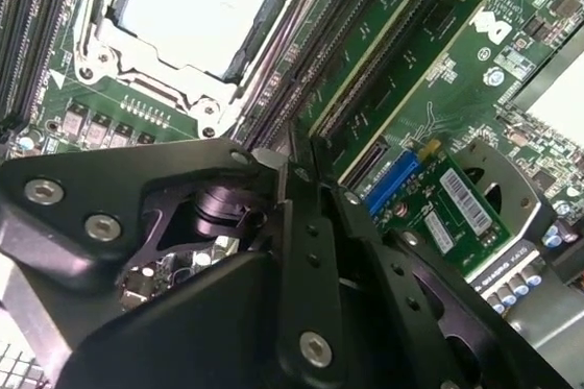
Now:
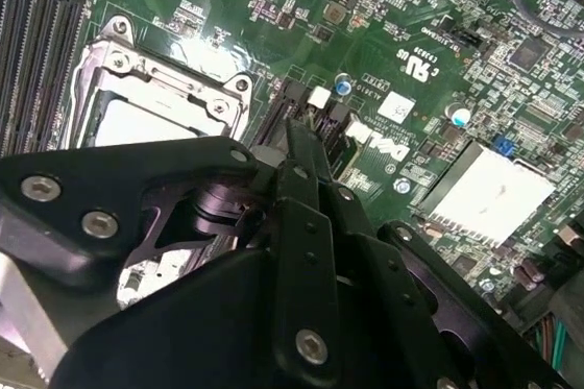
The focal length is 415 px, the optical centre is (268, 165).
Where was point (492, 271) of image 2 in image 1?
[570, 192]
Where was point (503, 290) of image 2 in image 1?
[576, 215]
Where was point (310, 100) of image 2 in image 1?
out of view
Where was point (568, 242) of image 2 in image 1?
out of view
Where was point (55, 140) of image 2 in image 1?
out of view
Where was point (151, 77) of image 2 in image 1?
out of view
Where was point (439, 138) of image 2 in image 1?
[549, 14]
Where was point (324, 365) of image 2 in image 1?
on the gripper
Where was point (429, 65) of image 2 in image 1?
out of view
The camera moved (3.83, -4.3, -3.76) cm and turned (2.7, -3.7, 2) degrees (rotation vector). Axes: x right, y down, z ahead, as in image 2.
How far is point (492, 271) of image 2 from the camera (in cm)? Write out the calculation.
Match in image 1: (570, 192)
Lens distortion: small
Without the rotation = (570, 192) rotated by (-2.7, 3.7, -2) degrees = (615, 202)
Parallax in x = 615 - 492 = 123 px
Pixels from centre = 615 - 268 = 347 px
Depth = (focal length · move right - pixels from centre · move ahead) / parallax = (415 · 3.83 - 347 · (-3.76)) / 123 = (1589.45 - (-1304.72)) / 123 = 2894.17 / 123 = 23.5 cm
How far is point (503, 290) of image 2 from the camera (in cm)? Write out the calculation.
Match in image 1: (576, 215)
Lens distortion: small
Without the rotation = (576, 215) rotated by (-2.7, 3.7, -2) degrees = (624, 226)
Parallax in x = 624 - 503 = 121 px
Pixels from centre = 624 - 268 = 356 px
Depth = (focal length · move right - pixels from centre · move ahead) / parallax = (415 · 3.83 - 356 · (-3.76)) / 121 = (1589.45 - (-1338.56)) / 121 = 2928.01 / 121 = 24.2 cm
